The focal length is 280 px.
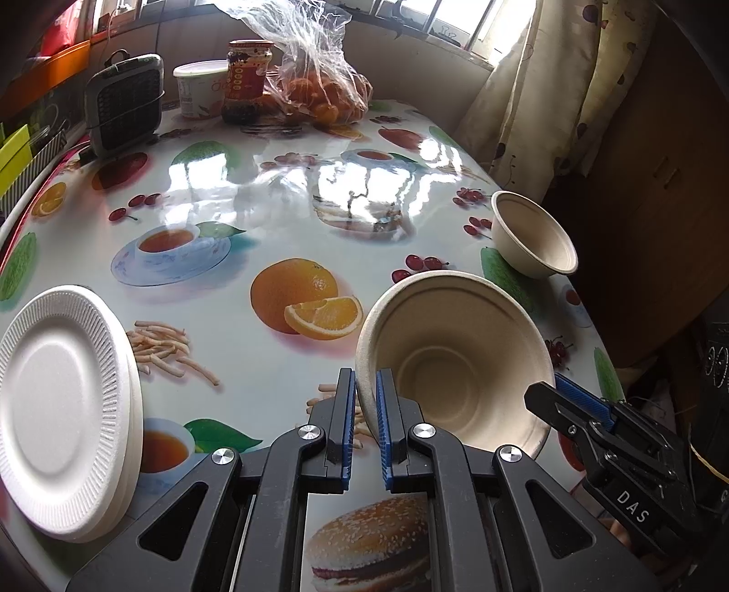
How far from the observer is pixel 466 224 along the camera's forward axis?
319 millimetres

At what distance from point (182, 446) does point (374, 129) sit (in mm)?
507

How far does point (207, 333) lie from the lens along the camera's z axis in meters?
0.164

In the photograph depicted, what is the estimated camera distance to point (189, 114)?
307 millimetres

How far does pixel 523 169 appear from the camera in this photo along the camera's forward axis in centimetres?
50.0

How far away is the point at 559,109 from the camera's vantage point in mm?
375

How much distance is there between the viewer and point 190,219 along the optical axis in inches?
8.20

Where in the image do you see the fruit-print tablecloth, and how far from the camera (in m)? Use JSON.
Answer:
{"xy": [273, 219], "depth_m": 0.233}

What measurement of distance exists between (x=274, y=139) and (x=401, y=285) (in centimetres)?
30.0

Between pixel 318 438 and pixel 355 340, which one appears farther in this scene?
pixel 355 340

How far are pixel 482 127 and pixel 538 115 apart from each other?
223mm

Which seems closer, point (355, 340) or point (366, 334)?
point (366, 334)

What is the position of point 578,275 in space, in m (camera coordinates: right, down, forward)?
(0.773, -0.109, 0.780)

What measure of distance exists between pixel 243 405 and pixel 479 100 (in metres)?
0.852

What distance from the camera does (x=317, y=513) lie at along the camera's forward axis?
12.5 cm

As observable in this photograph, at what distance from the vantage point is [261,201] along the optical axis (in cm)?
24.2

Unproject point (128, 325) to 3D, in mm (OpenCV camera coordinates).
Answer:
(-164, 14, 146)

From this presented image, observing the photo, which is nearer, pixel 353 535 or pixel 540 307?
pixel 353 535
